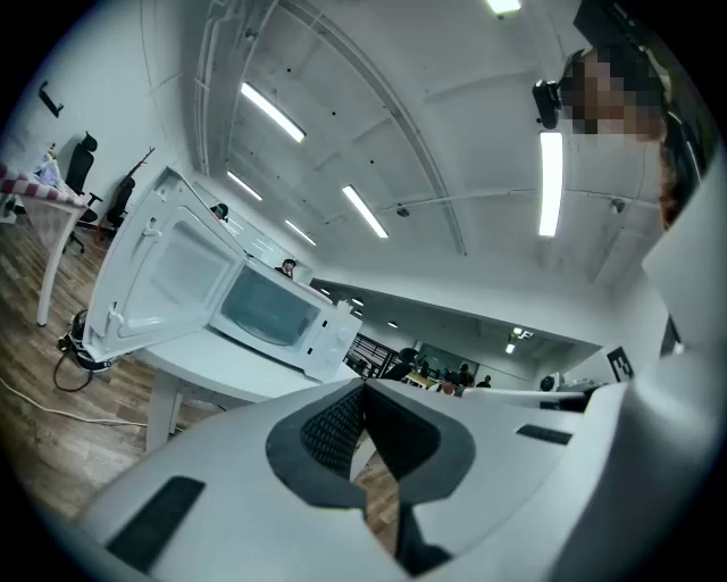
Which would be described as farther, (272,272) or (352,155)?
(352,155)

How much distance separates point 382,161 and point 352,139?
0.622 meters

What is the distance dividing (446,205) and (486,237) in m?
1.016

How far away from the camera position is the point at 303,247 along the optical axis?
18.656ft

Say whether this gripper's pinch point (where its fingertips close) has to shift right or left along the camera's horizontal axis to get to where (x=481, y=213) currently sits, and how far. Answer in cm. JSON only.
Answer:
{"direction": "right", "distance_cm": 192.1}

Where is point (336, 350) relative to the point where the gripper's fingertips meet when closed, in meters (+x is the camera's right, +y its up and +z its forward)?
(-0.102, -0.135, 0.427)

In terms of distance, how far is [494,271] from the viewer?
9.861 feet

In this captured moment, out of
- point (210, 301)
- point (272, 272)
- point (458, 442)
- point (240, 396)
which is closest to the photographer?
point (458, 442)

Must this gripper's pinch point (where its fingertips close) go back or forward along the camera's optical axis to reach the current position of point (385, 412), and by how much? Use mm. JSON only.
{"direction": "back", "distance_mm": 27}

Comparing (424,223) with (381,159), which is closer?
(381,159)

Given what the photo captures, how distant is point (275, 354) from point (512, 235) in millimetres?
3657

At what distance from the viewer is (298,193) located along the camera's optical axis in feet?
13.127

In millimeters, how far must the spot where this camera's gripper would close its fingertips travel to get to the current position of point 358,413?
30

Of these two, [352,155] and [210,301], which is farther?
[352,155]

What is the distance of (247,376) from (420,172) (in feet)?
10.312

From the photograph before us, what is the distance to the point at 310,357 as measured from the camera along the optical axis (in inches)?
20.85

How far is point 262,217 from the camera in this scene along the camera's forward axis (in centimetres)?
466.1

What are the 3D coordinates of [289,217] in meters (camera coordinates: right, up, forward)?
(-2.521, 2.481, 5.106)

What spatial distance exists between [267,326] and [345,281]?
4.451 metres

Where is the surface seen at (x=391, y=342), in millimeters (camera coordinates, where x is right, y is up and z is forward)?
(785, -1530, 5106)

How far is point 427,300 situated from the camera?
3618mm

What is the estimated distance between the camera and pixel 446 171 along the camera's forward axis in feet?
6.808

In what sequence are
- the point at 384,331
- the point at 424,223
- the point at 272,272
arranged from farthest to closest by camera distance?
the point at 384,331 → the point at 424,223 → the point at 272,272

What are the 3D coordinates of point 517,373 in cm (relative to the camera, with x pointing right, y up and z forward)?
(447.5, -238.1, 379.8)

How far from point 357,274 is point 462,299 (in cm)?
287.3

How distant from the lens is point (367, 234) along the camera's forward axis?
14.354 ft

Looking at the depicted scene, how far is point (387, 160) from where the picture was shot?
241.7 centimetres
